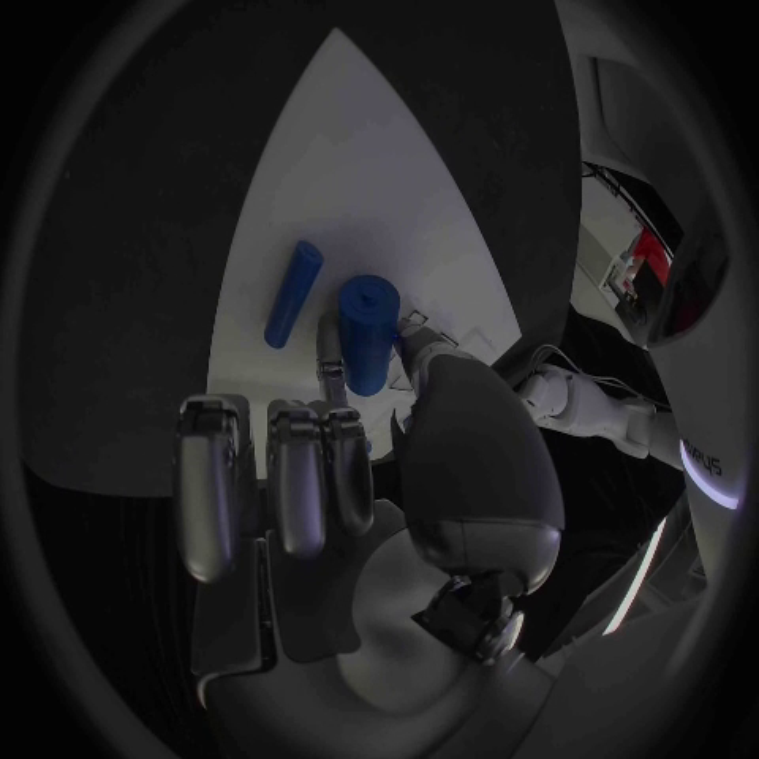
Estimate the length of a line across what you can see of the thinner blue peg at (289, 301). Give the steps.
Real span ≈ 5.2 cm
Edge pixels: (272, 347), (312, 246)
Span in the image = √((312 - 272)² + (347 - 246)²) = 109 px
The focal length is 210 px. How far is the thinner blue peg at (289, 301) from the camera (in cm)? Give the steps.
Distance from the camera = focal length × real span / span in the image = 210 × 5.2 / 109 = 10.0 cm
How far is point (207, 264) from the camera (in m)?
0.082
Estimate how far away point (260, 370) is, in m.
0.144
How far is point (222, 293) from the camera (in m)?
0.094
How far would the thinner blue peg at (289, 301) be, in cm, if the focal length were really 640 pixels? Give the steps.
Distance from the camera = focal length × real span / span in the image = 640 × 5.2 / 109 = 30.5 cm
